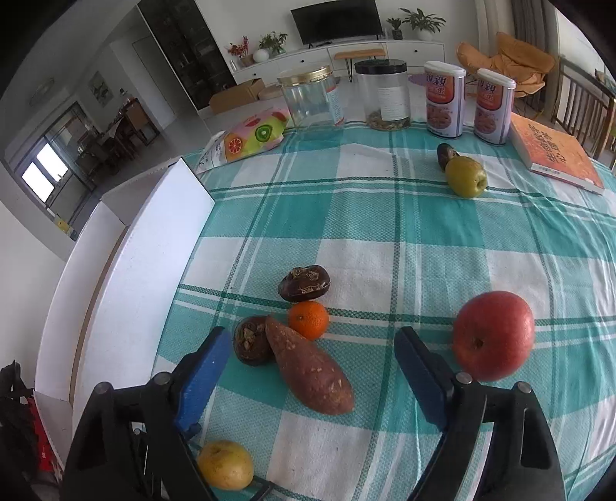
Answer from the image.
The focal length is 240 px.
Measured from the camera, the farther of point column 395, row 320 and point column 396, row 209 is point column 396, row 209.
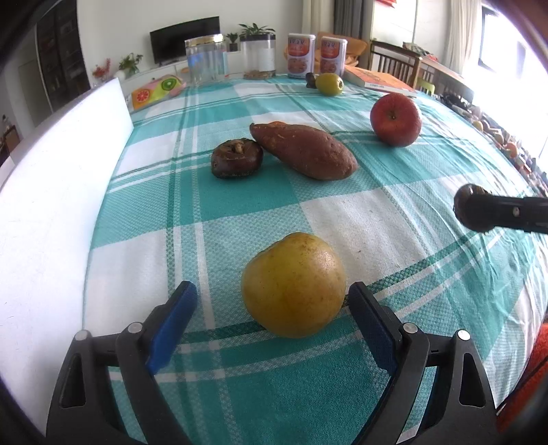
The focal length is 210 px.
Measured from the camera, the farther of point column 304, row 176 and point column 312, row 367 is point column 304, row 176.
